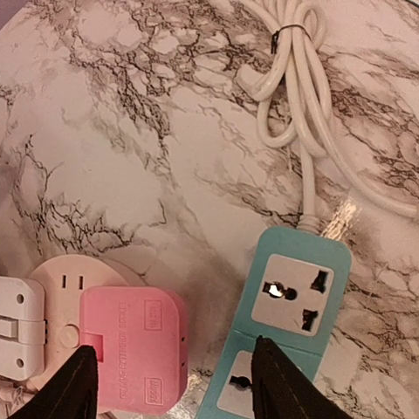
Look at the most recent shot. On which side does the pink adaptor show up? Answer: left
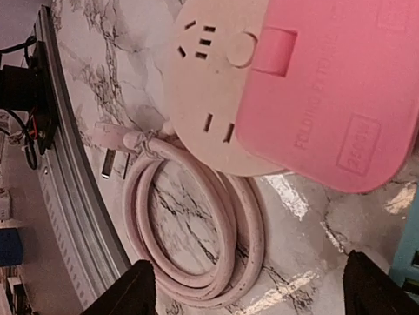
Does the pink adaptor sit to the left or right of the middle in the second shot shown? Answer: right
